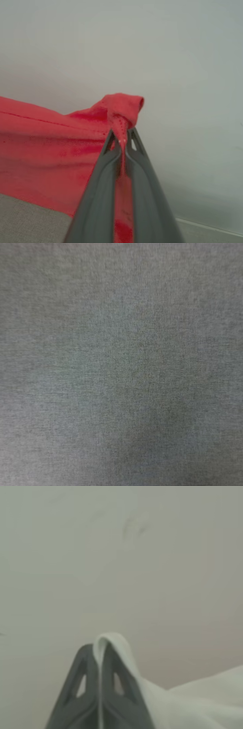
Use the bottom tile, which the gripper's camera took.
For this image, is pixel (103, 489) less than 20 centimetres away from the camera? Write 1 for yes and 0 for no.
0
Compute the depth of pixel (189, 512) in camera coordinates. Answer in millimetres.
Approx. 259 millimetres.
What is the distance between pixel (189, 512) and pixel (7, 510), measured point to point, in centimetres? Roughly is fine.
Approx. 14 centimetres.
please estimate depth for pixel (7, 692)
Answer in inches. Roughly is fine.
Approx. 12 inches.
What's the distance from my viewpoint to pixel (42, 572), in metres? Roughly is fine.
Approx. 0.27 metres.
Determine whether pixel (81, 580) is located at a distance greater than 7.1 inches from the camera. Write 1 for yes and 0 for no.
1
